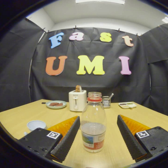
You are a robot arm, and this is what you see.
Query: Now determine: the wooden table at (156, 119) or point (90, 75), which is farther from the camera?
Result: point (90, 75)
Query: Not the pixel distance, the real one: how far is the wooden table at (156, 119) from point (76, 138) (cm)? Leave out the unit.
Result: 43.7
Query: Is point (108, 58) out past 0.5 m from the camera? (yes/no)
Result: yes
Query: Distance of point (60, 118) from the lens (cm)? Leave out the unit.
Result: 38.6
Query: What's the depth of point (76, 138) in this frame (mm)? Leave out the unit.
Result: 209
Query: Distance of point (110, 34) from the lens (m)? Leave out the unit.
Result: 0.969
